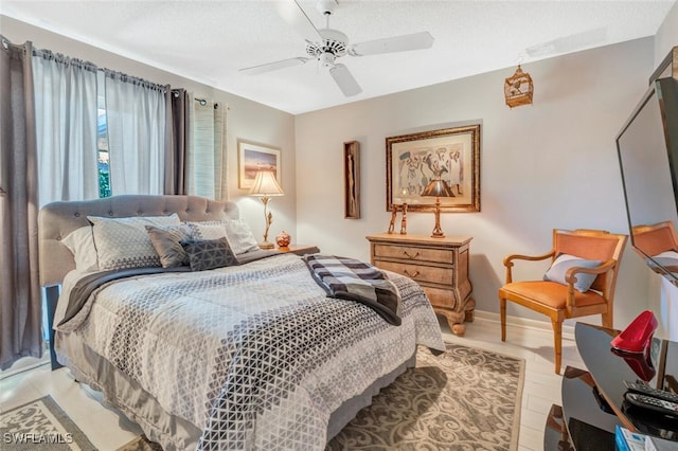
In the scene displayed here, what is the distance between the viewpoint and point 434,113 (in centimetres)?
350

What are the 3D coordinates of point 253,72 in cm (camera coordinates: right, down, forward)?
(-65, -117, 249)

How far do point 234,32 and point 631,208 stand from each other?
9.41 feet

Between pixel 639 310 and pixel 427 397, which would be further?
pixel 639 310

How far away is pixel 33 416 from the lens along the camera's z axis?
1.83 metres

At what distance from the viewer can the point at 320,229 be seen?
14.6 feet

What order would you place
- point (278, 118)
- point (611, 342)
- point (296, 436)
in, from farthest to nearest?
point (278, 118) → point (611, 342) → point (296, 436)

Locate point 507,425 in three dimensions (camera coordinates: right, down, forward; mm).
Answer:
(907, 1072, 1750)

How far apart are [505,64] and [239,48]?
2.39 m

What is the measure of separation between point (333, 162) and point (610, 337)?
336 centimetres

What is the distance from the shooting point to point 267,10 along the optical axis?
2150 mm

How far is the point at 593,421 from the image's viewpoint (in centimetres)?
118

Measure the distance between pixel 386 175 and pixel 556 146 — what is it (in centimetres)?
169

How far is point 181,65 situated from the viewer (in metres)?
3.04

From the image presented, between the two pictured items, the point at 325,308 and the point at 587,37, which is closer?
the point at 325,308

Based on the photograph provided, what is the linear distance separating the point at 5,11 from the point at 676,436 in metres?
3.97

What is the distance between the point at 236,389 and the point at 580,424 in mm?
1225

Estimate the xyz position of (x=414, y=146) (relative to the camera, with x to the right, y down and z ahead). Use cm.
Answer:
(84, -88, 362)

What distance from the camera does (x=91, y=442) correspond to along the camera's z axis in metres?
1.64

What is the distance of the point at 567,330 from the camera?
2908 mm

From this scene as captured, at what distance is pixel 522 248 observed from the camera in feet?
10.2

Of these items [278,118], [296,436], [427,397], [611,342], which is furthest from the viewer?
[278,118]

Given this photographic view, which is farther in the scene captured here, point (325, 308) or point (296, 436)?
point (325, 308)
